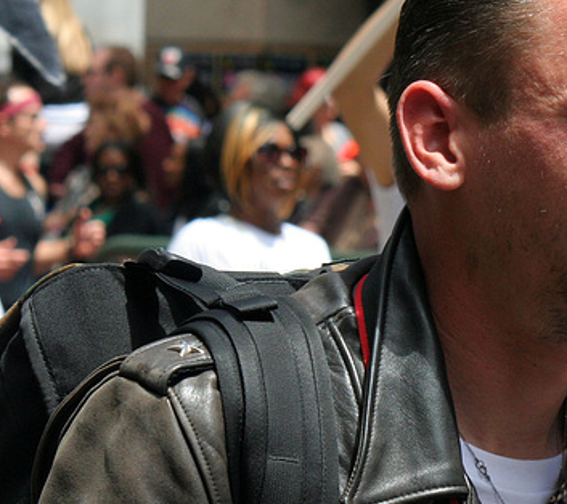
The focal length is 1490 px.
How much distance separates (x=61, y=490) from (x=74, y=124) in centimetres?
937

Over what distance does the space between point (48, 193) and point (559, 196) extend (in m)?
8.81

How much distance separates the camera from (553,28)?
6.44 ft

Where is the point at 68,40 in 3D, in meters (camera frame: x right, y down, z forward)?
(-1.68, -1.65, 11.69)

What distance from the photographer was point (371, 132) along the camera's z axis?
16.3 ft

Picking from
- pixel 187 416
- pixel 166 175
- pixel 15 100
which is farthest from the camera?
pixel 166 175

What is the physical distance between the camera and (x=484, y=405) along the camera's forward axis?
209 cm

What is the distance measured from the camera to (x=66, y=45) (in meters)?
11.7

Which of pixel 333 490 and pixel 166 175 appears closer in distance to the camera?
pixel 333 490

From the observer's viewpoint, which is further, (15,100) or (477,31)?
(15,100)

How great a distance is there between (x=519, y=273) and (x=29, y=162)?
7.44m

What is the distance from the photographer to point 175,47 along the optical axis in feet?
48.8

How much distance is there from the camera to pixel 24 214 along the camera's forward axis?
23.2 feet

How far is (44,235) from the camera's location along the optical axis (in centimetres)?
827

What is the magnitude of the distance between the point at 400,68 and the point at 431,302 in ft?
1.13

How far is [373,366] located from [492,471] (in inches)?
9.9

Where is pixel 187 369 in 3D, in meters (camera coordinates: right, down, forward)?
(-0.12, 0.14, 1.81)

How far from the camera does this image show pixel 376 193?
186 inches

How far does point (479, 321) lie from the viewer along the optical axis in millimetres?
2087

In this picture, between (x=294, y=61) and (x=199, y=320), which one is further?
(x=294, y=61)

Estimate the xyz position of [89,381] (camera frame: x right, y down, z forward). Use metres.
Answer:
(-0.25, 0.16, 1.90)

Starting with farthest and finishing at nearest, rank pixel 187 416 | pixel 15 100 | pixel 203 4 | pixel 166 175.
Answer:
pixel 203 4
pixel 166 175
pixel 15 100
pixel 187 416

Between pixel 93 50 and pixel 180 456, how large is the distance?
1219cm
